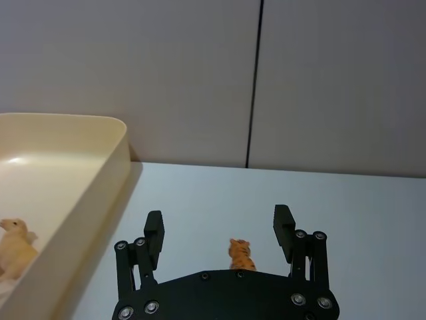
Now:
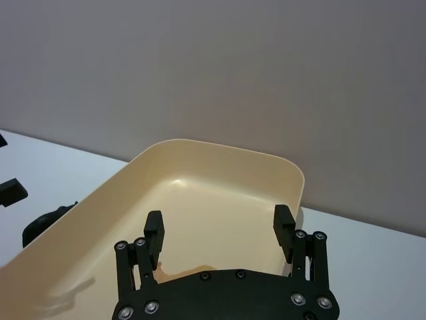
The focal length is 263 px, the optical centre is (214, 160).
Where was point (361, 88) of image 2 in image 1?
[155, 42]
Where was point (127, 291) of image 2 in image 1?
on the gripper
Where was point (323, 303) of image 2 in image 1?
on the gripper
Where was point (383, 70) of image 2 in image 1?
[165, 25]
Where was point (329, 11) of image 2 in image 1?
out of view
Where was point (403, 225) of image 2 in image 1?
[223, 158]
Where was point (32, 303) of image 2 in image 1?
out of view
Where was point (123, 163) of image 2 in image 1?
out of view
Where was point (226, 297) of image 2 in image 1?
on the gripper
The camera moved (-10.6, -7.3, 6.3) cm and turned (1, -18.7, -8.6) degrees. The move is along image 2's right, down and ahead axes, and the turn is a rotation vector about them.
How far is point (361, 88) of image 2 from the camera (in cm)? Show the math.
In image 1: (155, 42)
Lens distortion: small
Without the rotation = (155, 42) rotated by (-1, 18.7, 8.6) degrees = (259, 47)
Disparity in x = 259 − 361 = -102 px
Pixels from centre = 259 − 214 = 45 px
Depth = (focal length × move right − pixels from centre × move ahead) / disparity = (263 × (-10.6) − 45 × 6.3) / (-102) = (-2787.8 − 283.5) / (-102) = -3071.3 / (-102) = 30.1 cm
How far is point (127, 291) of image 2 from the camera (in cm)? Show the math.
In image 1: it moves with the camera, so can't triangulate
Estimated depth ≈ 12.3 cm
